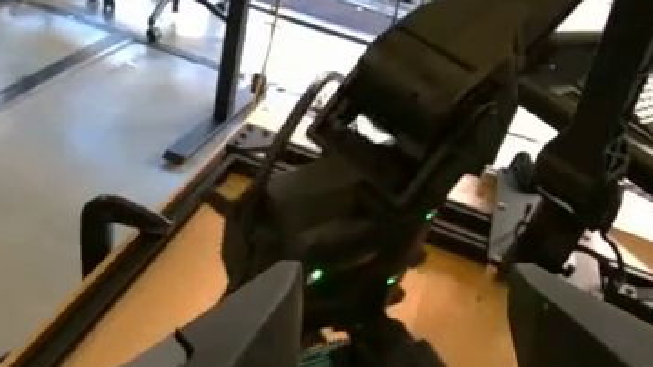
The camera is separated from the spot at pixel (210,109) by 249.4 centimetres.
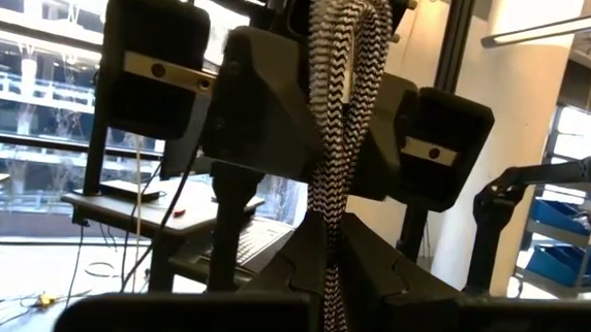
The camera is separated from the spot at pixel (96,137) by 110.0 centimetres.
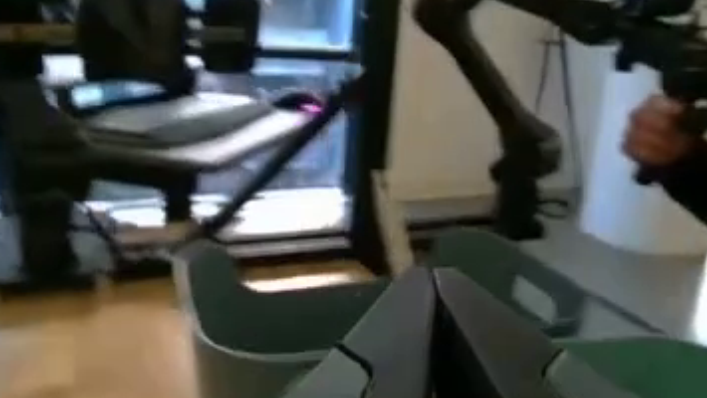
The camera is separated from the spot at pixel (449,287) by 9.6 centimetres.
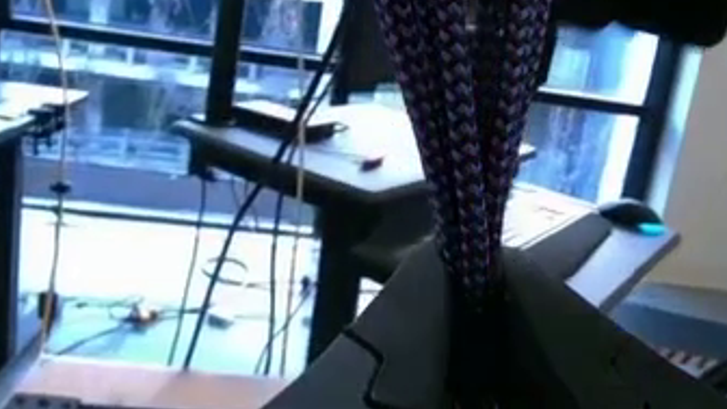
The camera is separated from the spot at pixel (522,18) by 8.5 centimetres.
